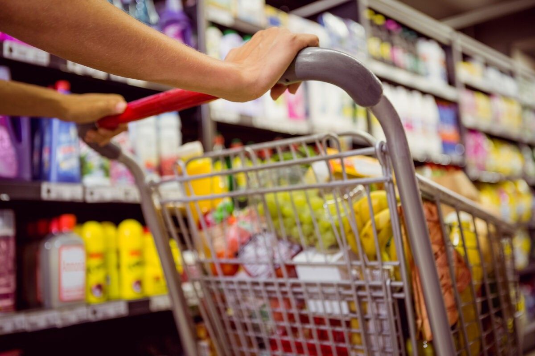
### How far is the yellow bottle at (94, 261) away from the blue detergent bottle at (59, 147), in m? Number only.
0.34

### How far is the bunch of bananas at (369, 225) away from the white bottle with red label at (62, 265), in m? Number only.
0.95

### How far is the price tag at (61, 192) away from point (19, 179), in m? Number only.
0.12

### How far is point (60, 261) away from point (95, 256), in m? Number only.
0.12

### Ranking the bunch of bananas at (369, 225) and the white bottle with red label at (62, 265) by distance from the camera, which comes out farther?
white bottle with red label

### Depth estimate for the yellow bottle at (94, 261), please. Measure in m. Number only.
2.14

